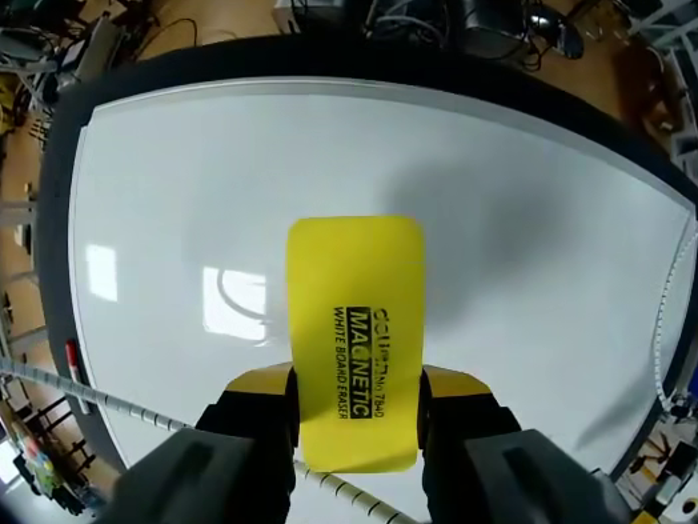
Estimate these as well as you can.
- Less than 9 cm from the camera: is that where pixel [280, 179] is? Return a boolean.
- false
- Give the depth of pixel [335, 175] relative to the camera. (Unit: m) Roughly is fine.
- Somewhere near 0.19 m.
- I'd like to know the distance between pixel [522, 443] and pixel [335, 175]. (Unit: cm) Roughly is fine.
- Looks like 18 cm.
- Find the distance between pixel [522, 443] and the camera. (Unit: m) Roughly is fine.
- The camera is 0.05 m from pixel [522, 443].
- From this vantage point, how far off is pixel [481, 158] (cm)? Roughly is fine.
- It's roughly 18 cm from the lens.
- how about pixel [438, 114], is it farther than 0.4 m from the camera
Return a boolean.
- false
